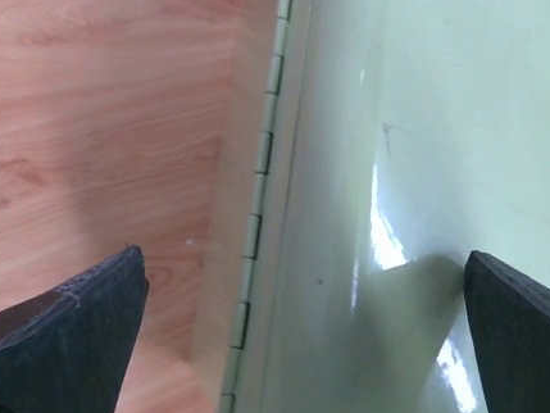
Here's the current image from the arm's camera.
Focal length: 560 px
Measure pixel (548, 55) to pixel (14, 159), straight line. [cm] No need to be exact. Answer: 27 centimetres.
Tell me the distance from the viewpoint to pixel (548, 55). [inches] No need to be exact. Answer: 7 inches.
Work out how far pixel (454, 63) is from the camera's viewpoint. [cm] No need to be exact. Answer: 16 centimetres.
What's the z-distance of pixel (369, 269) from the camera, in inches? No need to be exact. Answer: 5 inches.
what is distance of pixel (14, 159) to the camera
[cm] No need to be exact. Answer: 31 centimetres.
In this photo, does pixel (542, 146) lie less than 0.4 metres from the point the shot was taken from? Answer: Yes.
